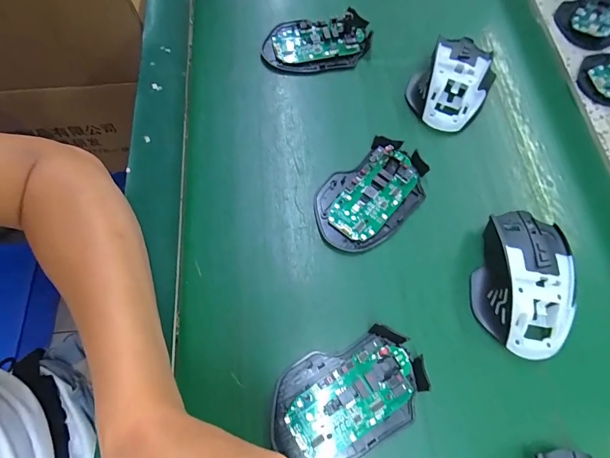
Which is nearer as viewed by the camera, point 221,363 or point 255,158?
point 221,363

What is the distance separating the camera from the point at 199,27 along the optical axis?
42.8cm

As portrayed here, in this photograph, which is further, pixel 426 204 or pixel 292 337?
pixel 426 204

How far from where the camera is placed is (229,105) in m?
0.391

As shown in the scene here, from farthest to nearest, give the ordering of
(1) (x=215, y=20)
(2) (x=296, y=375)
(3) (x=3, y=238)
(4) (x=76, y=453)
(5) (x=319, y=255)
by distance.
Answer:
(3) (x=3, y=238) → (1) (x=215, y=20) → (4) (x=76, y=453) → (5) (x=319, y=255) → (2) (x=296, y=375)

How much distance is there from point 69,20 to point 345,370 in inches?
18.14

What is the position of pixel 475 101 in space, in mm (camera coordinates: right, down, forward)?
(165, -123, 367)

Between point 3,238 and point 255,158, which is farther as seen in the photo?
point 3,238

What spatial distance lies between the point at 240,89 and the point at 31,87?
316 mm

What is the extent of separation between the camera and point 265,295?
0.309 meters

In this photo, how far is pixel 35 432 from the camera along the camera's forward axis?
1.077 feet

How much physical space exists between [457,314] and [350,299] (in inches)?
3.40

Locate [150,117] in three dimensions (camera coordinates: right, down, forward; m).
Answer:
(-0.151, -0.109, 0.367)

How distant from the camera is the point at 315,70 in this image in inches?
15.70

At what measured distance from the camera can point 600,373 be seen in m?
0.292

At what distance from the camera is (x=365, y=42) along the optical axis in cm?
41.4

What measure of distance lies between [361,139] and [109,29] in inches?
12.27

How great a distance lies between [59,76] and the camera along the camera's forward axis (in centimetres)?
49.1

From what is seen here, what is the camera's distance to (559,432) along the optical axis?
0.889 feet

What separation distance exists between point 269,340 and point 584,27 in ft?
1.580

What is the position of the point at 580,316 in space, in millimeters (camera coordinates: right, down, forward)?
(223, 71, 309)

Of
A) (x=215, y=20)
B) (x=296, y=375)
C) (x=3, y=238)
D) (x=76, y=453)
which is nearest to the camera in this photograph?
(x=296, y=375)

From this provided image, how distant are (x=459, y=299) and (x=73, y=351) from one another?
0.428 m
